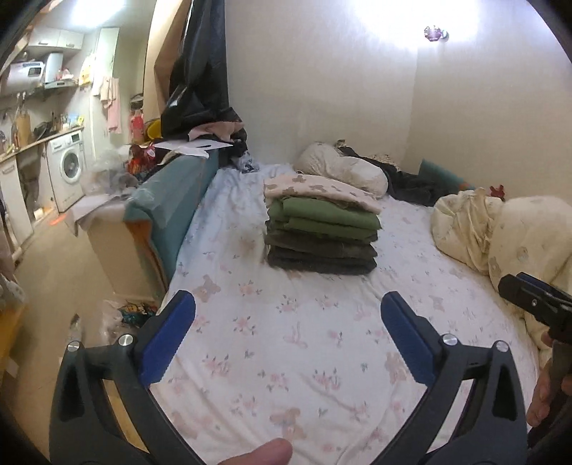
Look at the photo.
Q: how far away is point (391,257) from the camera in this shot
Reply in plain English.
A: Point (391,257) sits 653 millimeters from the camera.
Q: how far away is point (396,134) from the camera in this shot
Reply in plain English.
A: Point (396,134) sits 1512 millimeters from the camera.
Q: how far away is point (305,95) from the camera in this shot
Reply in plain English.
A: Point (305,95) sits 1292 millimeters from the camera.
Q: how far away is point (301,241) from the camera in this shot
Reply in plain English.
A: Point (301,241) sits 495 millimeters from the camera.
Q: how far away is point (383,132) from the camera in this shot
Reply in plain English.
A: Point (383,132) sits 1498 millimeters from the camera.
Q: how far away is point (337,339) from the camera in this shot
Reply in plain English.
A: Point (337,339) sits 396 millimeters from the camera.
